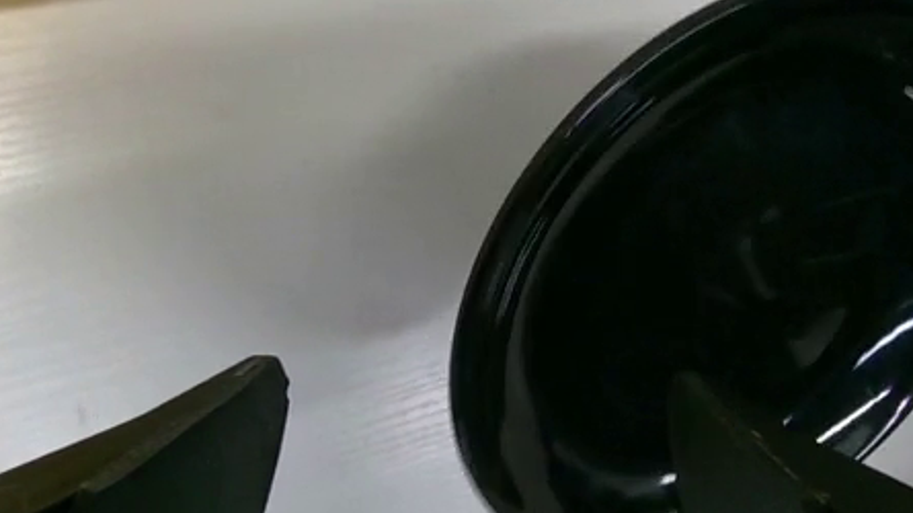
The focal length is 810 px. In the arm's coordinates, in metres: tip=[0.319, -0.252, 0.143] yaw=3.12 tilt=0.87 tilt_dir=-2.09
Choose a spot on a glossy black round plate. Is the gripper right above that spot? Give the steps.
Glossy black round plate: pixel (731, 216)
Spot straight below the gripper: (444, 367)
Error right in the picture ≈ 0.074 m
Error up in the picture ≈ 0.029 m
Picture right, in the arm's axes = (cos(yaw), sin(yaw)) = (cos(3.12), sin(3.12)) = (-1.000, 0.022)
Picture up, in the arm's axes = (-sin(yaw), cos(yaw)) = (-0.022, -1.000)
Move = error right × picture right + error up × picture up = 0.074 × (-1.000, 0.022) + 0.029 × (-0.022, -1.000) = (-0.075, -0.027) m
Goal = tip + move = (0.319, -0.252) + (-0.075, -0.027) = (0.244, -0.279) m
Distance to move = √((-0.075)² + (-0.027)²) = 0.080 m
Lined up (within 0.02 m)? 0.080 ≥ 0.02, so no
